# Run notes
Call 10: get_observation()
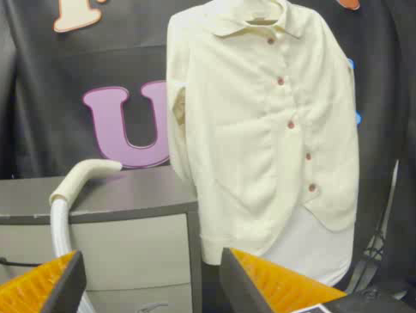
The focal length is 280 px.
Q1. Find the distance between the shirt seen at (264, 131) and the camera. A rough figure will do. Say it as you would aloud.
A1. Fifty-three centimetres.

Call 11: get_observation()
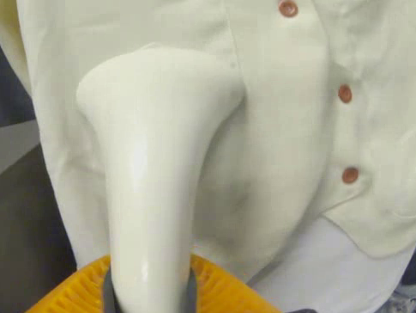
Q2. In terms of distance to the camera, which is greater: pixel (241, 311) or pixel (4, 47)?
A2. Pixel (4, 47).

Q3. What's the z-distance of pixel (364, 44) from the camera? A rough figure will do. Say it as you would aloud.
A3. Eighteen centimetres.

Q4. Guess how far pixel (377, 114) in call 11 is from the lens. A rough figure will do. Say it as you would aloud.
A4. Twenty-one centimetres.

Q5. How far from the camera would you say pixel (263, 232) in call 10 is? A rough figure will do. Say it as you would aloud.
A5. Fifty-three centimetres.

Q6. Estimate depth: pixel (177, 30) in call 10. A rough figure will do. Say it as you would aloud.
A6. Fifty-two centimetres.

